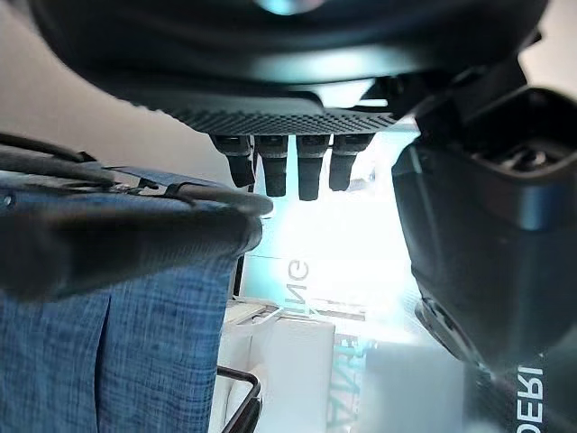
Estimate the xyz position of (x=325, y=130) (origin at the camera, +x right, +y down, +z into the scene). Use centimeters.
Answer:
(0.7, -2.8, 8.1)

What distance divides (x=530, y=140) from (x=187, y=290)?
0.224 m

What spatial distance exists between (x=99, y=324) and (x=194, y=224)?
8.04 inches

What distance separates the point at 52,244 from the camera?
2.61 inches

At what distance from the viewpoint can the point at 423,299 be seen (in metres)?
0.089

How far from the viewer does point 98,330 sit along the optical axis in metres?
0.233

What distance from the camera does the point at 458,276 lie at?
2.65 inches

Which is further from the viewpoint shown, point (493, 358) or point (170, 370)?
point (170, 370)

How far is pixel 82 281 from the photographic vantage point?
0.218 ft

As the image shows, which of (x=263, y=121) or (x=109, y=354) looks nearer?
(x=263, y=121)

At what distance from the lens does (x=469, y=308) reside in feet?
0.224

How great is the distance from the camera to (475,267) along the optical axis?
0.203 ft

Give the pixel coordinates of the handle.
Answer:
(118, 248)

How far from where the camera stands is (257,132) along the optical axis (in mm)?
84

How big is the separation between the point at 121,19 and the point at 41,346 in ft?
1.069

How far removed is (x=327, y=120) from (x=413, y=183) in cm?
2.8

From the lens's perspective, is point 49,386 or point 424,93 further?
point 49,386

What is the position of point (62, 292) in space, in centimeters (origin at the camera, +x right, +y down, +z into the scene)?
(-5.8, 1.6, 6.5)
